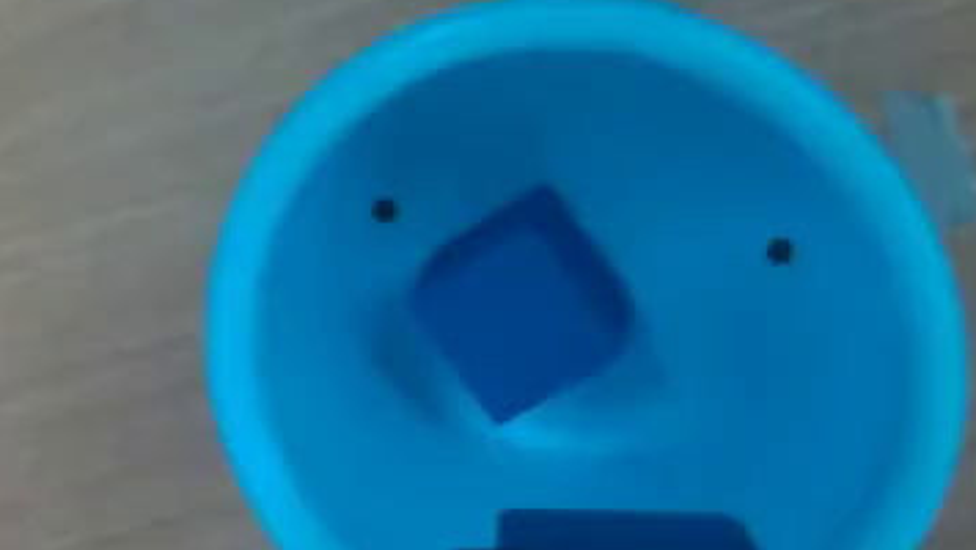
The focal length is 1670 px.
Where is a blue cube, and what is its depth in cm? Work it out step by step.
Location: (520, 301)
Opposite edges: (470, 231), (575, 382)
Apparent size = √((575 − 470)² + (382 − 231)²) = 184 px
Actual size ≈ 3.1 cm
Distance from the camera = focal length × actual size ÷ apparent size = 1670 × 3.1 ÷ 184 = 28.1 cm
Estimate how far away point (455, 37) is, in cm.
22.0
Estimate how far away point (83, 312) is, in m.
0.316
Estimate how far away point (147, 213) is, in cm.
31.0
